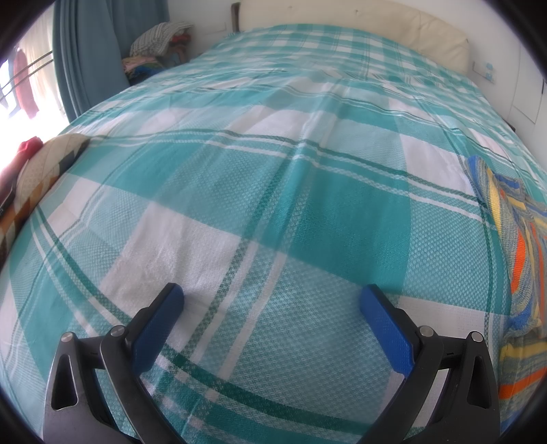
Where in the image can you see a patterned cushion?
(38,184)

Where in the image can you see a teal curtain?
(89,51)

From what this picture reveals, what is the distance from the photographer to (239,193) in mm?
127

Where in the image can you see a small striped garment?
(520, 246)

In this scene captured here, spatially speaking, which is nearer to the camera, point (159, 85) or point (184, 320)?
point (184, 320)

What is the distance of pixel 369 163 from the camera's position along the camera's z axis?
0.470ft

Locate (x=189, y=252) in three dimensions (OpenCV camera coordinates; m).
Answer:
(-0.043, 0.013, 0.104)

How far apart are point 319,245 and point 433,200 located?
0.323 feet

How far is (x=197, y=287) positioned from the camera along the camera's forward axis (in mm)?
92

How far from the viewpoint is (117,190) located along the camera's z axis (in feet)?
0.473

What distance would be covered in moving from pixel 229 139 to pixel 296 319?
0.504 ft

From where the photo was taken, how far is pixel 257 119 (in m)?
0.196

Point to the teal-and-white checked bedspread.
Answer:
[274,171]

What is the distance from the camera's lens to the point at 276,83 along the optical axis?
11.55 inches

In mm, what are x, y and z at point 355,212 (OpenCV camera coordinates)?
(48, -8, 114)

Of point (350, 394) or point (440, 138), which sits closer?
point (350, 394)

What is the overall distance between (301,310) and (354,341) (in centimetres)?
2.7

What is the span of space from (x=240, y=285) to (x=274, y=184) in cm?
6.6

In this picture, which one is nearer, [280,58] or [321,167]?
[321,167]

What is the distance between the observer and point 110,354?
0.135 ft

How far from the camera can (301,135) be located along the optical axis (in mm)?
169
